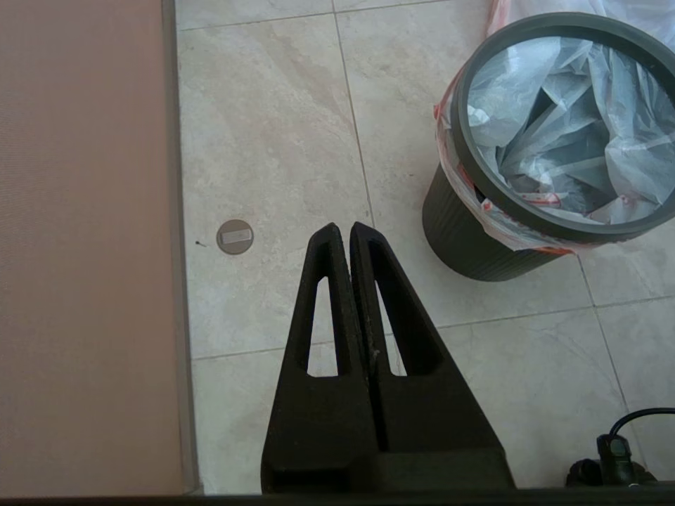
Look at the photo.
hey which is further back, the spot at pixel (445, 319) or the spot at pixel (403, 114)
spot at pixel (403, 114)

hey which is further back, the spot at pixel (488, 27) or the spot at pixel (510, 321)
spot at pixel (488, 27)

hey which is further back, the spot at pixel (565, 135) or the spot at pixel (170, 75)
spot at pixel (170, 75)

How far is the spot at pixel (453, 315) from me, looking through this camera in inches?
27.5

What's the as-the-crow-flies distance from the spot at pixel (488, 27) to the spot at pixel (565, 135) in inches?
15.2

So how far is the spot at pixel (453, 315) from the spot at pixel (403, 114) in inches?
14.5

